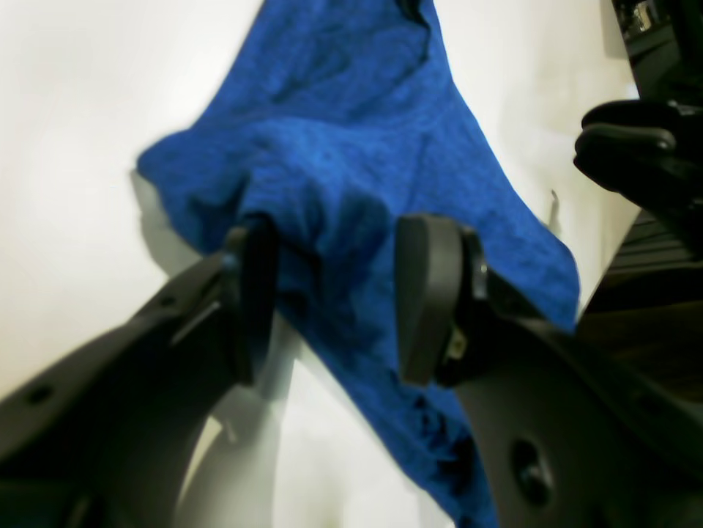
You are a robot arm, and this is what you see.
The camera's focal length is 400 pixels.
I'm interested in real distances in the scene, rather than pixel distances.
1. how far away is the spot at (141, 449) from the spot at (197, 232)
7.2 centimetres.
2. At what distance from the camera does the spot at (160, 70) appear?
13.5 centimetres.
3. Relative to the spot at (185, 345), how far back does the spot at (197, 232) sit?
4.8 centimetres.
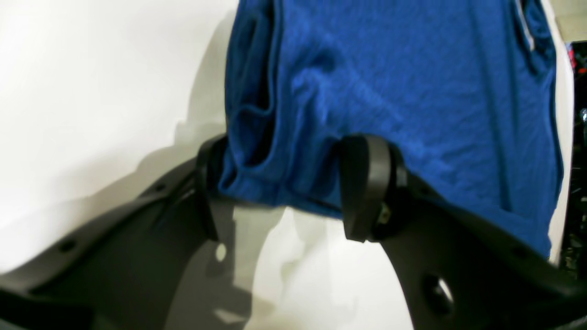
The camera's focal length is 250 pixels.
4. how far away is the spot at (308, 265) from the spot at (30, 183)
12.6 centimetres.
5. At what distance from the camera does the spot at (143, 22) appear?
10.0 centimetres.
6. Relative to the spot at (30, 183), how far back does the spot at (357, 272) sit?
8.4 centimetres.
